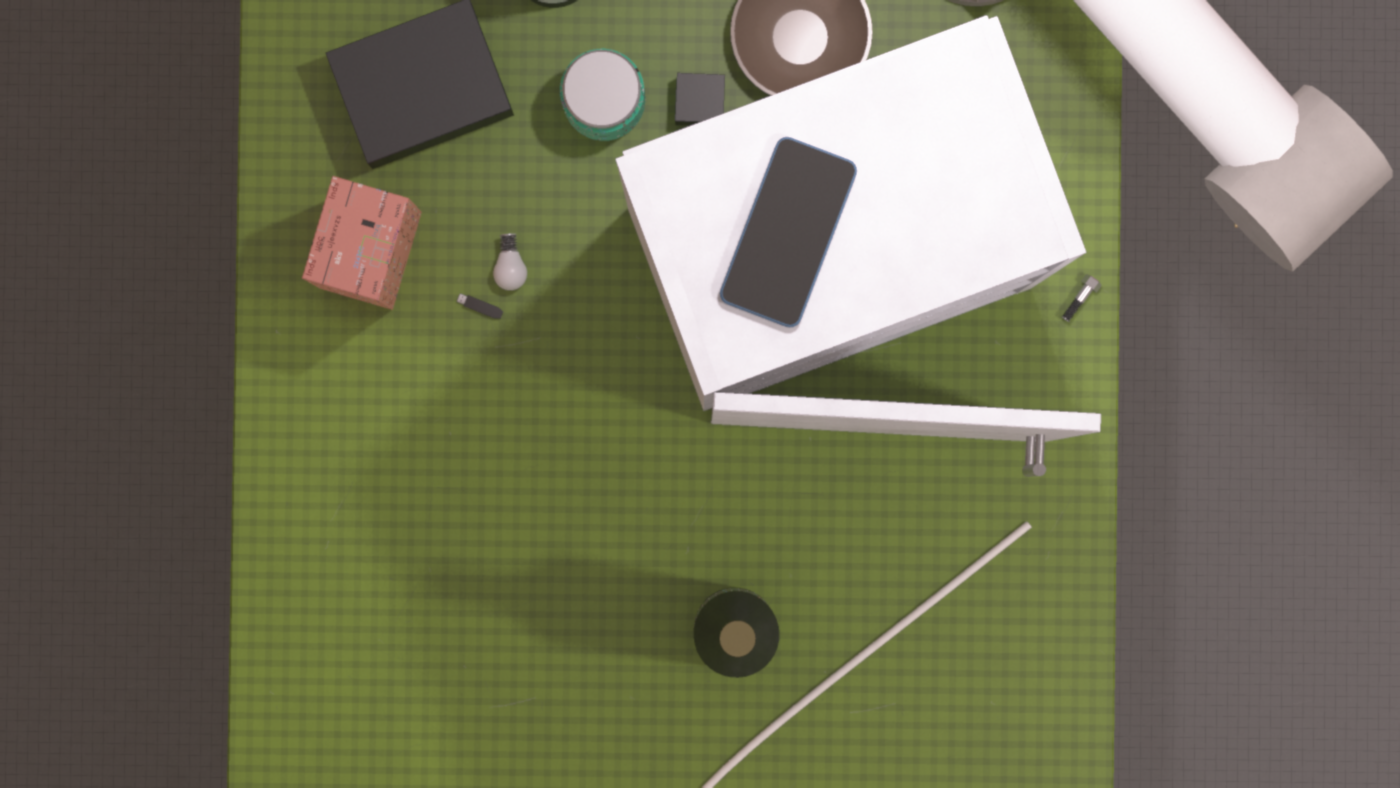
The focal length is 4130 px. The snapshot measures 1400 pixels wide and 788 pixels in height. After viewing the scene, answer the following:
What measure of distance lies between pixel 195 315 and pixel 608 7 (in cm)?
87.2

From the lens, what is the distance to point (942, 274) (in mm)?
3286

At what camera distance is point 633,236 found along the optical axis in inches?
151.04

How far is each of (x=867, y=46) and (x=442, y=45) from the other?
389 mm

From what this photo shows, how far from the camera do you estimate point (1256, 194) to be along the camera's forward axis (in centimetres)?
340.7

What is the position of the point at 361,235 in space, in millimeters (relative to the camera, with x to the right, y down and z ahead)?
(-300, -140, 3665)

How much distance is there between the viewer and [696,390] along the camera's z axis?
3.81m

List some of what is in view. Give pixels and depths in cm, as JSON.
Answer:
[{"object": "plug", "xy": [480, 306], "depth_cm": 382.8}, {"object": "cube", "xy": [698, 97], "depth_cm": 379.5}]

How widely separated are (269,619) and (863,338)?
0.70 meters

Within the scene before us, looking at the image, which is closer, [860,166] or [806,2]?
[860,166]

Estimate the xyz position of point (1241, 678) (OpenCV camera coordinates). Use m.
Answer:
(0.591, 0.311, 4.514)

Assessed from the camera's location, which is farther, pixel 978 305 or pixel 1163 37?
pixel 978 305

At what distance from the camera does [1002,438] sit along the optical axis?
376.9 centimetres

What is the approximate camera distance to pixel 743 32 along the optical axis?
3.82 m

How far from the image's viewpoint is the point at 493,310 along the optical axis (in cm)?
382.8

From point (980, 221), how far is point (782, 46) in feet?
1.96

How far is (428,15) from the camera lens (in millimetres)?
3777
